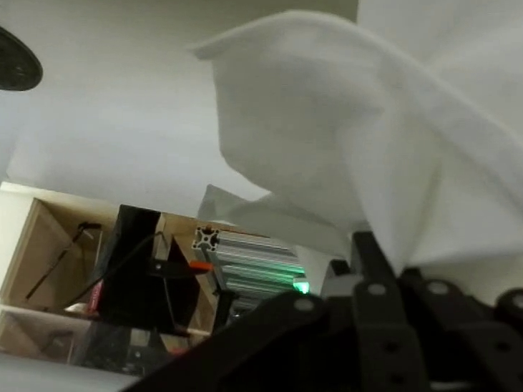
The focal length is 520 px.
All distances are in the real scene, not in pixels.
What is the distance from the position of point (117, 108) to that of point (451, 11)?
32.8 centimetres

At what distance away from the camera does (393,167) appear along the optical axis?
0.471 feet

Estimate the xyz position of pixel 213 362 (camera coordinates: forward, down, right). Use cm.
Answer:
(10.1, 3.2, -0.9)

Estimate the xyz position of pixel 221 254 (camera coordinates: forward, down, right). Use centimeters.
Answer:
(81.1, 9.0, -6.1)

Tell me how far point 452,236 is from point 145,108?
1.057ft

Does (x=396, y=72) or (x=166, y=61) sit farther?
(x=166, y=61)

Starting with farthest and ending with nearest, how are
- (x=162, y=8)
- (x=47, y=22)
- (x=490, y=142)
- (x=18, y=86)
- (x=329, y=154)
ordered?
(x=18, y=86) → (x=47, y=22) → (x=162, y=8) → (x=329, y=154) → (x=490, y=142)

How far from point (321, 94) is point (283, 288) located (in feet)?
2.586

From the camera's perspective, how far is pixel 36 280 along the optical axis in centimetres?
336.7

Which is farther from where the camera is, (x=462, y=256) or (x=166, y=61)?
(x=166, y=61)

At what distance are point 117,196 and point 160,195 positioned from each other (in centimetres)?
6.6

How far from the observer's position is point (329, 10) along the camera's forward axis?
0.278 meters

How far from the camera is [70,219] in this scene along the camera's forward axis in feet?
11.712

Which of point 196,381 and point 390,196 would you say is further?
point 390,196

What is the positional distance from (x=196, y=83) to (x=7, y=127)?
22.9 cm

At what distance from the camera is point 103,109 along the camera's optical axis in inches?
17.08

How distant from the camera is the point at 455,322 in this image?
0.109m

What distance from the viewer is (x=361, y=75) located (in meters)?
0.141

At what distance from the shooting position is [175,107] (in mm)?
407

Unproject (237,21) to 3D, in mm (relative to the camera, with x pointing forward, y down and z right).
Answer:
(302, -100, -13)

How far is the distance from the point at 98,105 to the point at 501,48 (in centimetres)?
35.2

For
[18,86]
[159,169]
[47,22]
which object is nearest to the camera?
[47,22]

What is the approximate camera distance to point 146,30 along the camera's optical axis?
32.8 cm
